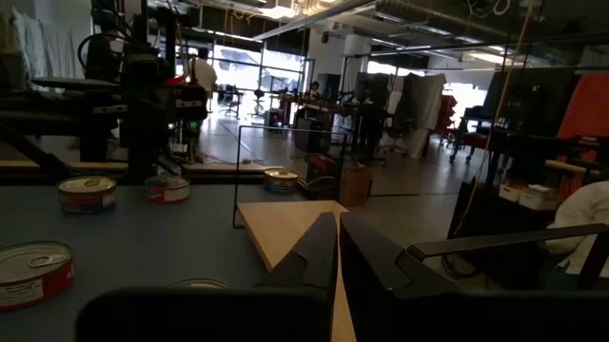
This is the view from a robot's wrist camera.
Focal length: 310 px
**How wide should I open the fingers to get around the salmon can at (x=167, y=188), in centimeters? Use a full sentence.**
Measured across, the salmon can at (x=167, y=188) comes to 8.0 centimeters.

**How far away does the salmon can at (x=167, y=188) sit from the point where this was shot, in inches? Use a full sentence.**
The salmon can at (x=167, y=188) is at a depth of 23.9 inches.

